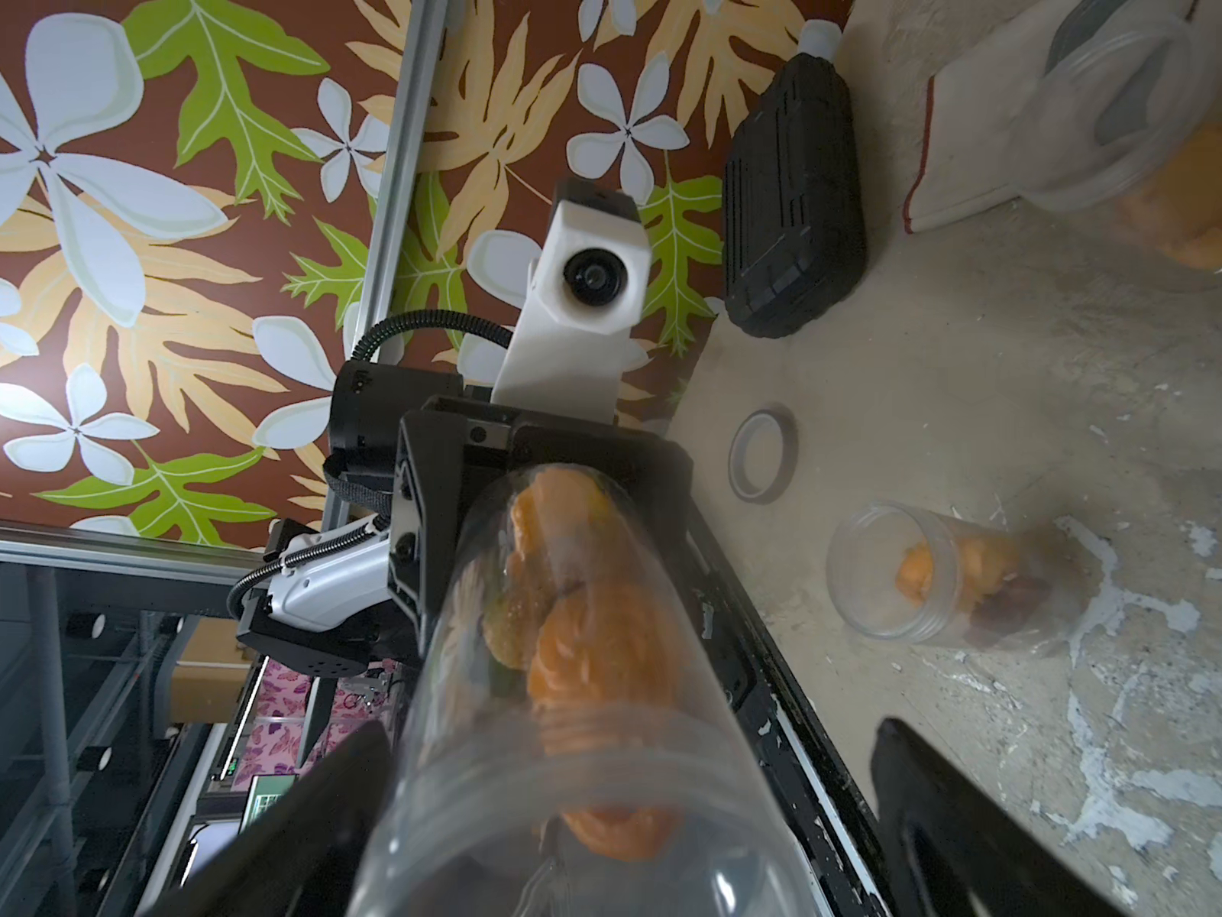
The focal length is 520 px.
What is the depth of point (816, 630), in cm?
43.5
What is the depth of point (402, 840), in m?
0.060
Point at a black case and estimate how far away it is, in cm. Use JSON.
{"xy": [794, 237], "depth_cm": 45.2}
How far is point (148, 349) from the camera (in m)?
0.567
